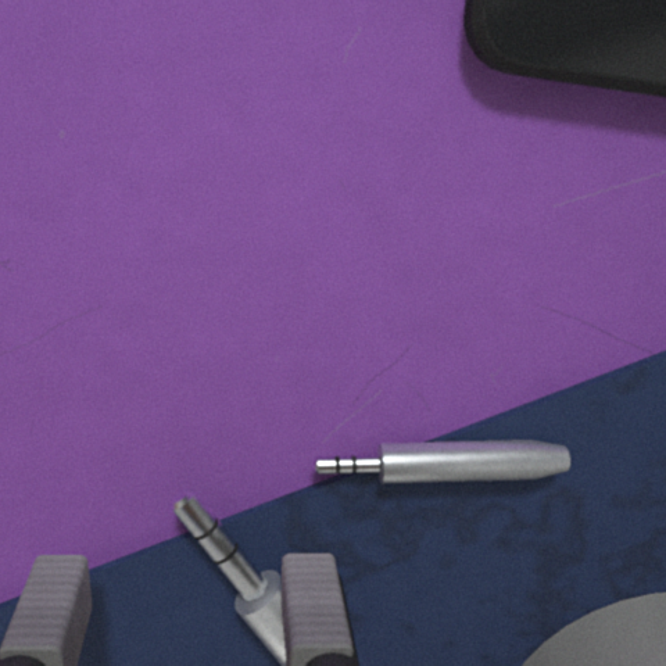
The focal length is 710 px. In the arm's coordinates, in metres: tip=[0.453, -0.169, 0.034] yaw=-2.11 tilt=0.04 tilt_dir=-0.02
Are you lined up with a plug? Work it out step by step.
Plug: pixel (239, 569)
Spot straight below the gripper: (191, 538)
Gap right in the image ≈ 0.010 m
Gap up in the image ≈ -0.002 m
Image right, in the arm's axes = (cos(yaw), sin(yaw)) = (cos(-2.11), sin(-2.11)) = (-0.513, -0.858)
Image up, in the arm's axes = (-sin(yaw), cos(yaw)) = (0.858, -0.513)
Move = gap right · image right + gap up · image up = 0.010 · (-0.513, -0.858) + (-0.002) · (0.858, -0.513) = (-0.007, -0.008) m
Target = tip + move = (0.453, -0.169) + (-0.007, -0.008) = (0.446, -0.177) m
Length of the move = √((-0.007)² + (-0.008)²) = 0.011 m
Lined up (within 0.02 m)? 0.011 < 0.02, so yes
